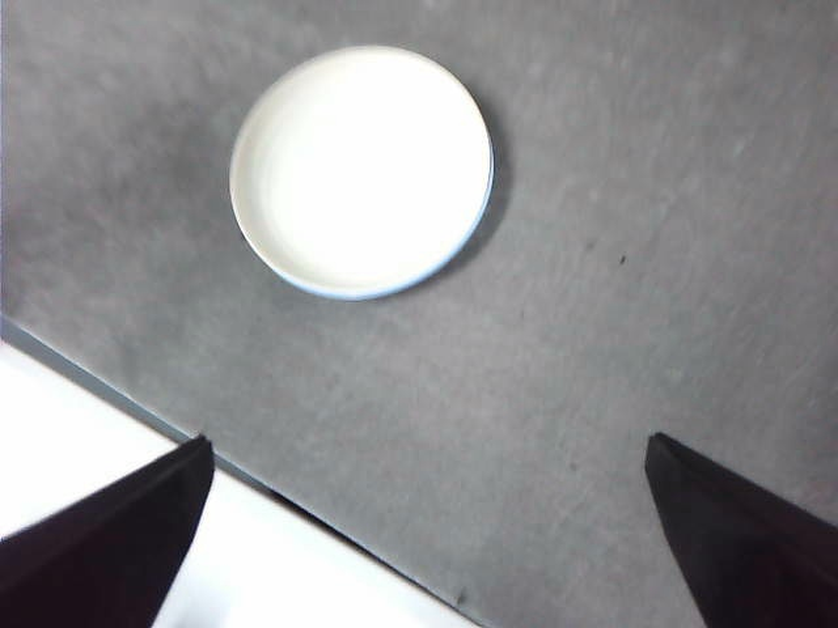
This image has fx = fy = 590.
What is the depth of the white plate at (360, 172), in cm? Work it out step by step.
True size ≈ 20.5 cm
Edge pixels: (242, 232), (481, 112)
Apparent size = √((481 − 242)² + (232 − 112)²) = 267 px
Distance from the camera = focal length × true size / apparent size = 590 × 20.5 / 267 = 45.3 cm
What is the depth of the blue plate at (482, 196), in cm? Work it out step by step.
True size ≈ 20.5 cm
Edge pixels: (236, 220), (486, 126)
Apparent size = √((486 − 236)² + (220 − 126)²) = 267 px
Distance from the camera = focal length × true size / apparent size = 590 × 20.5 / 267 = 45.3 cm
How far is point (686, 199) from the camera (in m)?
0.426
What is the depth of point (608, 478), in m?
0.373
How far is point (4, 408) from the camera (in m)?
0.477
